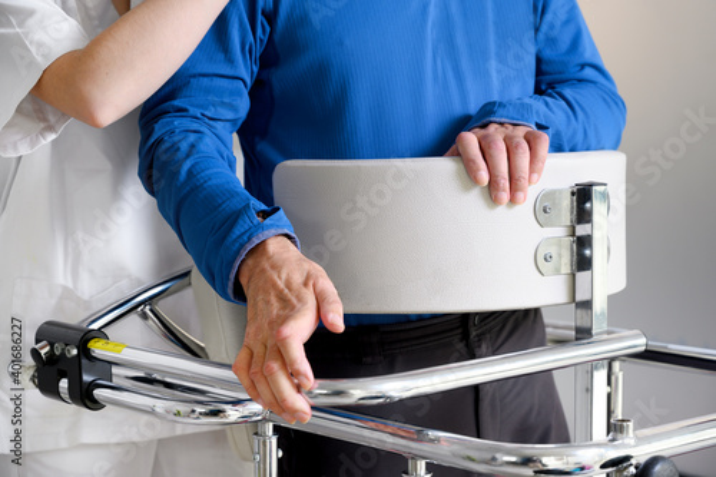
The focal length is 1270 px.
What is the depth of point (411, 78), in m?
1.523
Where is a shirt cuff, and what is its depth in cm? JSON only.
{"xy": [268, 232], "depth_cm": 126.4}
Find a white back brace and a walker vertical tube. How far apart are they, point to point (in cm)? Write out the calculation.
White back brace: pixel (437, 231), depth ~ 126.9 cm
Walker vertical tube: pixel (592, 307), depth ~ 134.3 cm
Difference across the image ~ 18.7 cm
Depth difference = 134.3 - 126.9 = 7.4 cm
Straight-line distance = sqrt(difference across the image**2 + depth difference**2) = sqrt(18.7**2 + 7.4**2) = 20.1 cm
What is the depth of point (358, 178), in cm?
128.1
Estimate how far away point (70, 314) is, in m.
1.679
